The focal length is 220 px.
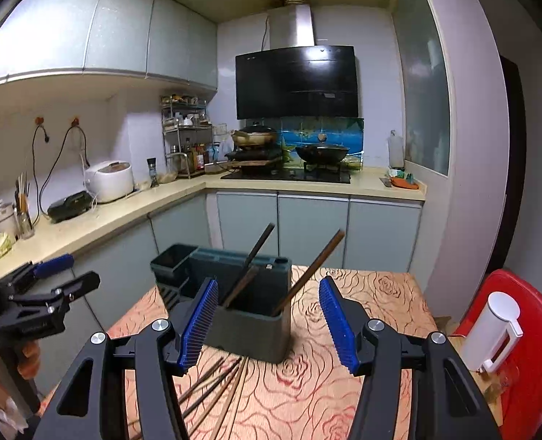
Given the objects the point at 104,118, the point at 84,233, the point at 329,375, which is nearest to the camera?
the point at 329,375

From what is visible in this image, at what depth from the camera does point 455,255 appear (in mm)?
683

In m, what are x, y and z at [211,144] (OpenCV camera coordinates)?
(-0.469, -0.605, 1.672)

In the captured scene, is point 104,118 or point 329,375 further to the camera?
point 104,118

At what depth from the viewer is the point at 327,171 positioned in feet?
4.48

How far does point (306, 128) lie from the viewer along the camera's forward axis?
1.51 metres

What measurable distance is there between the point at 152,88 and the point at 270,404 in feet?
5.30

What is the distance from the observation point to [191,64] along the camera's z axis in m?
1.23

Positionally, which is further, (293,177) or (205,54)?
(205,54)

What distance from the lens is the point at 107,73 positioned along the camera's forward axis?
676 millimetres

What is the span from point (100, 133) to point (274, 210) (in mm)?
1266

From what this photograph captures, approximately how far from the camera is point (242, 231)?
1.30 meters

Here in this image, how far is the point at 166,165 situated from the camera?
1436 mm

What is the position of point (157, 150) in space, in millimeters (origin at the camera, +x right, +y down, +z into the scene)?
(-770, -476, 1326)

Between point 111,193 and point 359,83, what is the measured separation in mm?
1697

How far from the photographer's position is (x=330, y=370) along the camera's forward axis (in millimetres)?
288

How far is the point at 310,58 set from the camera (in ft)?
3.94

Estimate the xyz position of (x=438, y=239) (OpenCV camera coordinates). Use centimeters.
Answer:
(68.2, 7.2, 71.9)

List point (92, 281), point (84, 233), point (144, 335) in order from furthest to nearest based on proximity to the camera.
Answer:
point (84, 233)
point (92, 281)
point (144, 335)

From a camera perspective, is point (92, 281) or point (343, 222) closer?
point (92, 281)

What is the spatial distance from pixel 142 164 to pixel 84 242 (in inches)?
31.57

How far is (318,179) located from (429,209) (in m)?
0.60

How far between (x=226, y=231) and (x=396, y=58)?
1.72 meters
